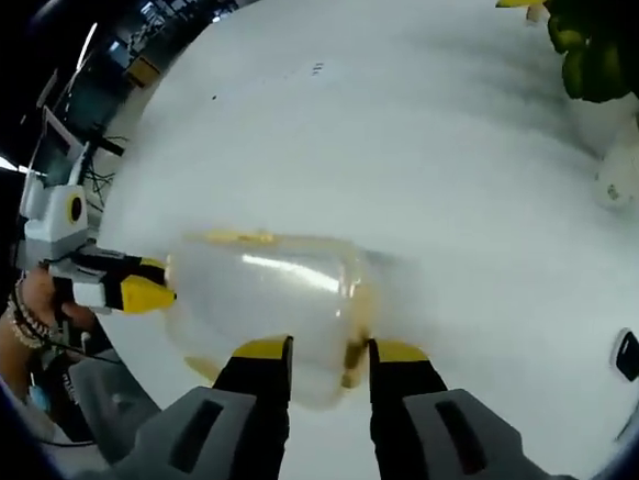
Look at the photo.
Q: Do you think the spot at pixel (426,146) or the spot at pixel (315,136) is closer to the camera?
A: The spot at pixel (426,146).
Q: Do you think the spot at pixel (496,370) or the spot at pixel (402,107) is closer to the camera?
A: The spot at pixel (496,370).
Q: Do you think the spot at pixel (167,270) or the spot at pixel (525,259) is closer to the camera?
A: The spot at pixel (525,259).
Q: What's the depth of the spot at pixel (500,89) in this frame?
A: Around 6.6 in.
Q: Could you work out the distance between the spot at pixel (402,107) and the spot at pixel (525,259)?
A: Around 7.7 in.
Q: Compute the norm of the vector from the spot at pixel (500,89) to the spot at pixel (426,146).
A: Around 5.7 in.
